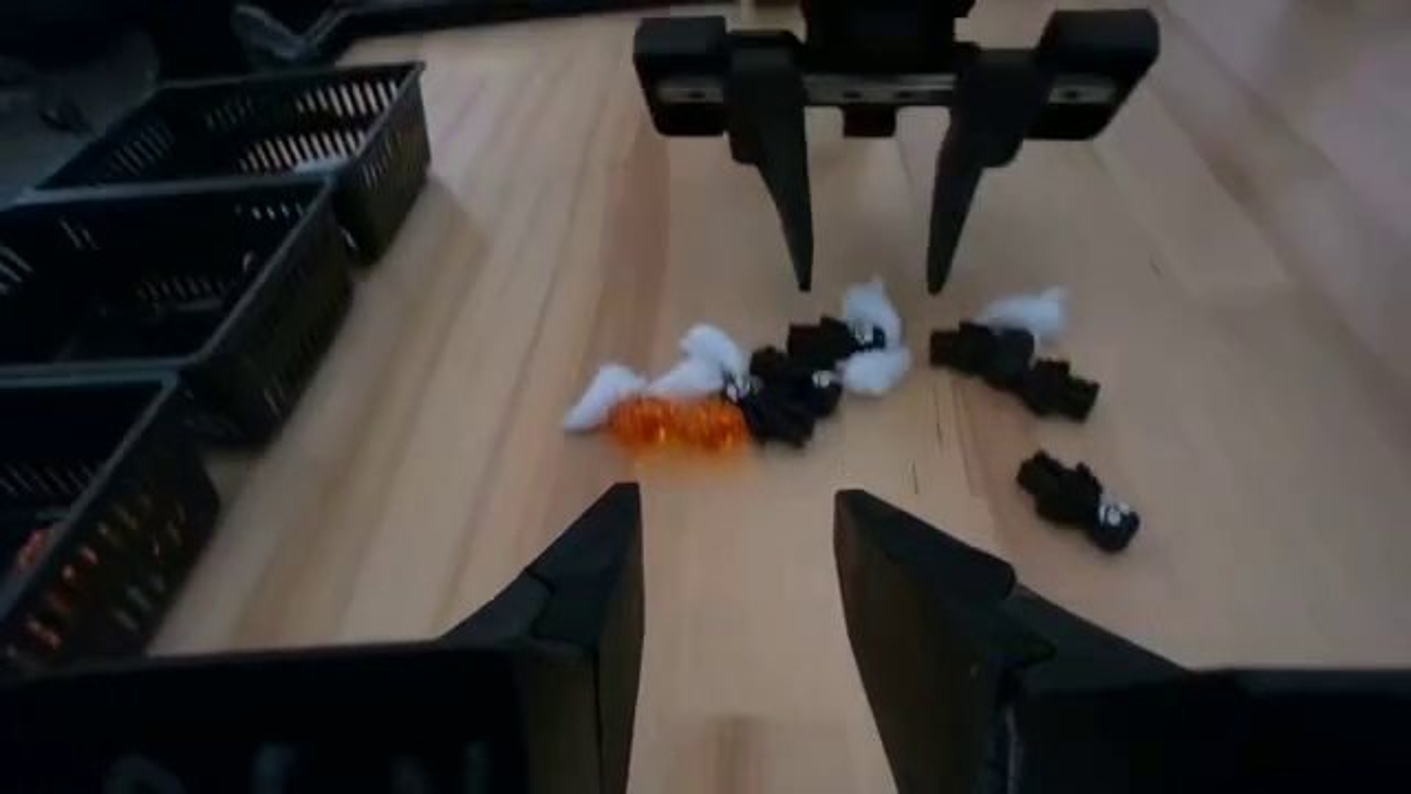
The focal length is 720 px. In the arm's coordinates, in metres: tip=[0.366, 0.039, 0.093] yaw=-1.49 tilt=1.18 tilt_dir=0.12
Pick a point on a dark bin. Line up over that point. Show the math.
Dark bin: pixel (111, 506)
Spot straight below the gripper: (798, 756)
Error right in the image ≈ -0.178 m
Error up in the image ≈ 0.055 m
Image right, in the arm's axes = (cos(yaw), sin(yaw)) = (cos(-1.49), sin(-1.49)) = (0.081, -0.997)
Image up, in the arm's axes = (-sin(yaw), cos(yaw)) = (0.997, 0.081)
Move = error right * image right + error up * image up = -0.178 * (0.081, -0.997) + 0.055 * (0.997, 0.081) = (0.040, 0.182) m
Target = tip + move = (0.366, 0.039) + (0.040, 0.182) = (0.406, 0.221) m
Length of the move = sqrt(0.040^2 + 0.182^2) = 0.186 m
Lined up before moving (within 0.02 m)? 0.186 >= 0.02, so no
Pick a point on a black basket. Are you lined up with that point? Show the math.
Black basket: pixel (331, 120)
Spot straight below the gripper: (798, 756)
Error right in the image ≈ -0.217 m
Error up in the image ≈ 0.314 m
Image right, in the arm's axes = (cos(yaw), sin(yaw)) = (cos(-1.49), sin(-1.49)) = (0.081, -0.997)
Image up, in the arm's axes = (-sin(yaw), cos(yaw)) = (0.997, 0.081)
Move = error right * image right + error up * image up = -0.217 * (0.081, -0.997) + 0.314 * (0.997, 0.081) = (0.295, 0.242) m
Target = tip + move = (0.366, 0.039) + (0.295, 0.242) = (0.661, 0.281) m
Length of the move = sqrt(0.295^2 + 0.242^2) = 0.382 m
Lined up (within 0.02 m)? 0.382 >= 0.02, so no
